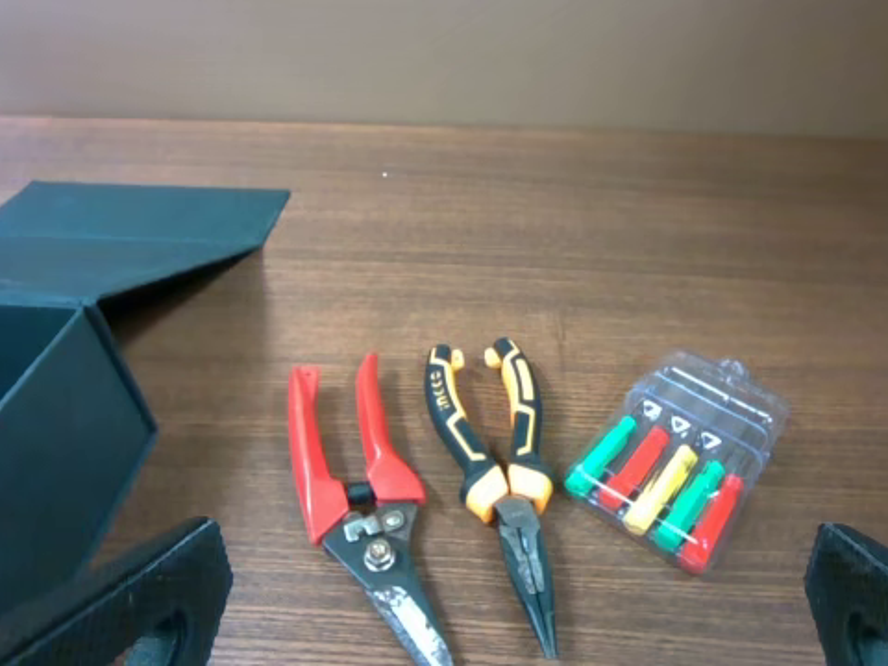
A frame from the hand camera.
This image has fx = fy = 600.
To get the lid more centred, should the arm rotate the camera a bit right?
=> No
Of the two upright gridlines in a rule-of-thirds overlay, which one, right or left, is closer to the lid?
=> Left
